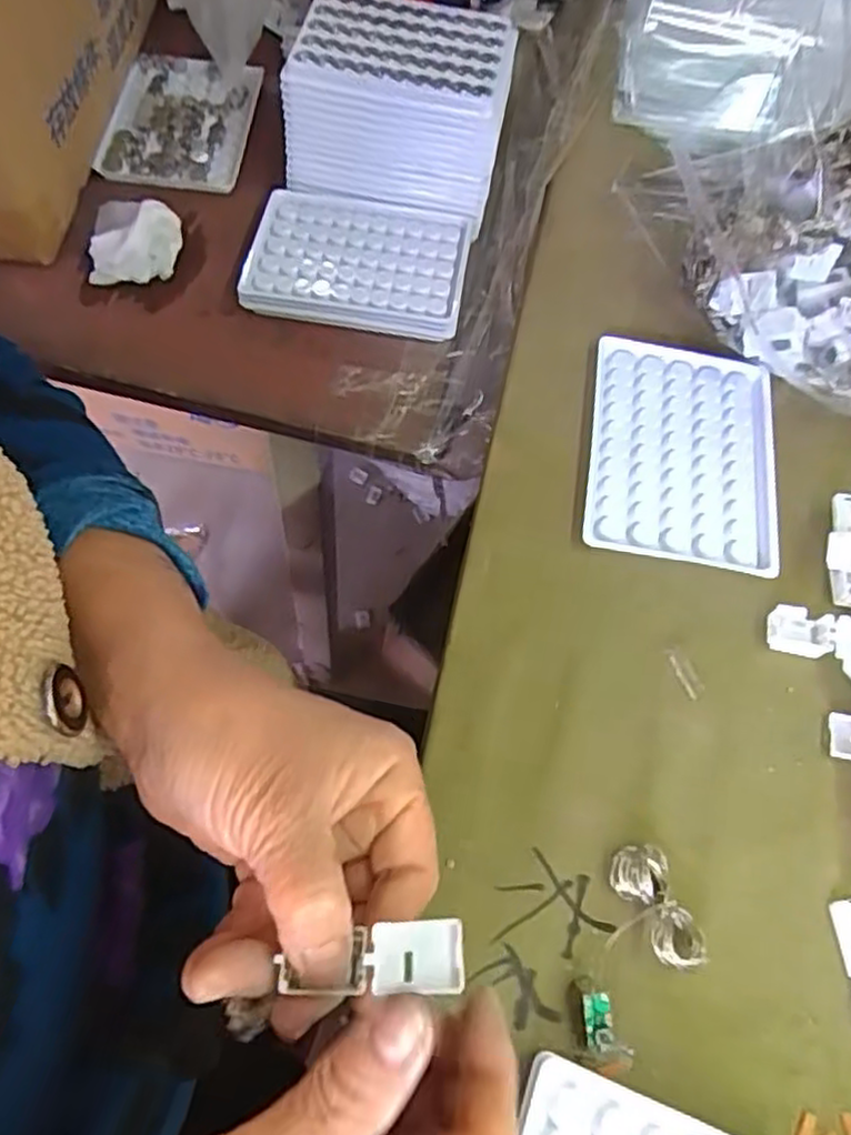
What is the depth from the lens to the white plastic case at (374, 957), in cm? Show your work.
Opposite edges: (273, 959), (464, 957)
Real span parallel to the image plane ≈ 5.6 cm
Span in the image = √((464 − 273)² + (959 − 957)²) = 191 px
Focal length ≈ 760 px
Distance from the camera = focal length × real span / span in the image = 760 × 5.6 / 191 = 22.3 cm
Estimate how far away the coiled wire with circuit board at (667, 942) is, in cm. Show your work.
Opposite edges: (659, 849), (602, 1070)
Real span parallel to the image plane ≈ 8.5 cm
Span in the image = √((659 − 602)² + (1070 − 849)²) = 228 px
Distance from the camera = focal length × real span / span in the image = 760 × 8.5 / 228 = 28.3 cm
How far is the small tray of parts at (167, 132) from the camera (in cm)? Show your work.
Opposite edges: (112, 113), (250, 131)
Real span parallel to the image plane ≈ 9.6 cm
Span in the image = √((250 − 112)² + (131 − 113)²) = 139 px
Distance from the camera = focal length × real span / span in the image = 760 × 9.6 / 139 = 52.5 cm
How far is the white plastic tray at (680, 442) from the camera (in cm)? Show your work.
Opposite edges: (680, 349), (681, 562)
Real span parallel to the image plane ≈ 10.8 cm
Span in the image = √((681 − 680)² + (562 − 349)²) = 213 px
Distance from the camera = focal length × real span / span in the image = 760 × 10.8 / 213 = 38.5 cm
